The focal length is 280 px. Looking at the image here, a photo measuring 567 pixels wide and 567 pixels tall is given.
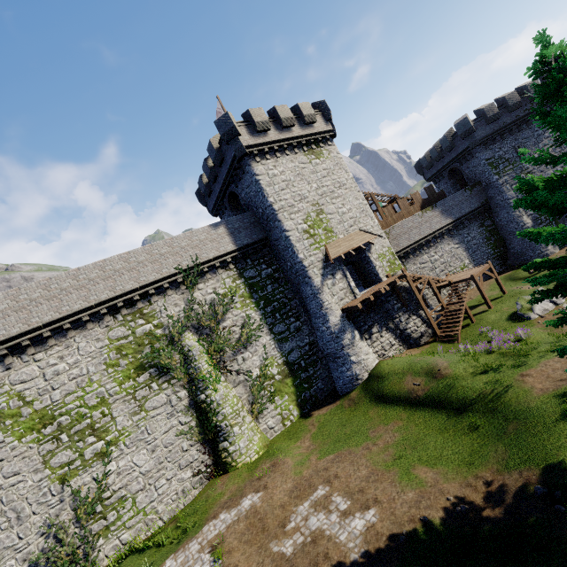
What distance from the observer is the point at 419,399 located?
1625cm

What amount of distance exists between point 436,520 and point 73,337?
65.3ft

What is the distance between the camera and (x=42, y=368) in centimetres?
1609

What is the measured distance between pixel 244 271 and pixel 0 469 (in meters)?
17.4

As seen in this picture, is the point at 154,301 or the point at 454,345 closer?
the point at 154,301

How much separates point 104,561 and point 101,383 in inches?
361

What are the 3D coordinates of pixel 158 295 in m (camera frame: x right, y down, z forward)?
(-8.68, 0.83, 19.62)

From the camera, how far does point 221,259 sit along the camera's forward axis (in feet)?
71.5

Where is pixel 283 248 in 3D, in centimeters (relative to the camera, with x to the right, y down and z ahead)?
(4, -280, 2267)

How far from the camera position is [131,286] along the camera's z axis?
1862 centimetres

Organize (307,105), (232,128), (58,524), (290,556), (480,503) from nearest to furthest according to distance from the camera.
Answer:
(480,503)
(290,556)
(58,524)
(232,128)
(307,105)

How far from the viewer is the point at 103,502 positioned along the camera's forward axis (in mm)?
15734

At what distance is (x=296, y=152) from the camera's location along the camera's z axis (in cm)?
2408

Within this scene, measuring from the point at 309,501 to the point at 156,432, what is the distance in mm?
10156

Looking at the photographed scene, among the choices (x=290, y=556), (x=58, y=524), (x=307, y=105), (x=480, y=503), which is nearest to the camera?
(x=480, y=503)

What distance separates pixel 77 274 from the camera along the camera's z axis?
1753 cm

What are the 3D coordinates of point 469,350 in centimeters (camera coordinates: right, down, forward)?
(1143, 412, 1745)

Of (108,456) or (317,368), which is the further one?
(317,368)

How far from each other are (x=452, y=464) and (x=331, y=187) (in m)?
20.9

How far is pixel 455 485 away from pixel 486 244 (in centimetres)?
2947

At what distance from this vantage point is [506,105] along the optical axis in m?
30.0

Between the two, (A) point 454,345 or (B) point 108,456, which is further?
(A) point 454,345

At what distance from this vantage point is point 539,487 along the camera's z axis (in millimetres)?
8422
